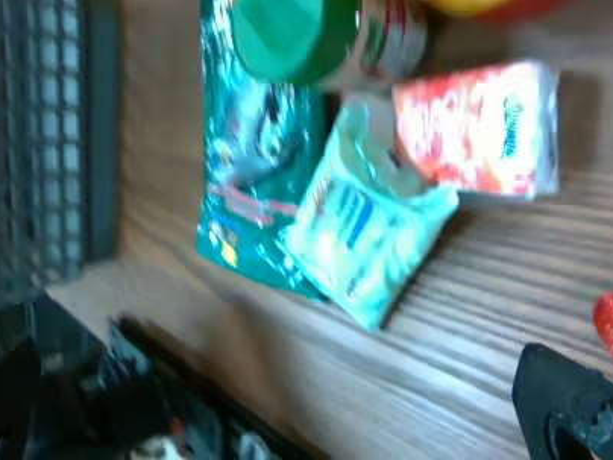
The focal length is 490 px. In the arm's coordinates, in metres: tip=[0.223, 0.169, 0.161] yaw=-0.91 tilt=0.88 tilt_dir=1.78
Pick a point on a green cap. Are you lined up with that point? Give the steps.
Green cap: pixel (298, 3)
Going straight down, the gripper lands at: (578, 243)
Gap right in the image: about -0.089 m
Gap up in the image: about 0.104 m
Image right, in the arm's axes = (cos(yaw), sin(yaw)) = (cos(-0.91), sin(-0.91)) = (0.614, -0.790)
Image up, in the arm's axes = (-sin(yaw), cos(yaw)) = (0.790, 0.614)
Move = gap right * image right + gap up * image up = -0.089 * (0.614, -0.790) + 0.104 * (0.790, 0.614) = (0.028, 0.134) m
Target = tip + move = (0.223, 0.169) + (0.028, 0.134) = (0.251, 0.303) m
Length of the move = sqrt(0.028^2 + 0.134^2) = 0.137 m
Lined up (within 0.02 m)? 0.137 >= 0.02, so no
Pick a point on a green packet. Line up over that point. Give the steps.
Green packet: pixel (263, 117)
Going straight down, the gripper lands at: (578, 243)
Gap right in the image: about -0.194 m
Gap up in the image: about 0.060 m
Image right, in the arm's axes = (cos(yaw), sin(yaw)) = (cos(-0.91), sin(-0.91)) = (0.614, -0.790)
Image up, in the arm's axes = (-sin(yaw), cos(yaw)) = (0.790, 0.614)
Move = gap right * image right + gap up * image up = -0.194 * (0.614, -0.790) + 0.060 * (0.790, 0.614) = (-0.072, 0.190) m
Target = tip + move = (0.223, 0.169) + (-0.072, 0.190) = (0.151, 0.359) m
Length of the move = sqrt((-0.072)^2 + 0.190^2) = 0.203 m
Lined up before moving (within 0.02 m)? 0.203 >= 0.02, so no
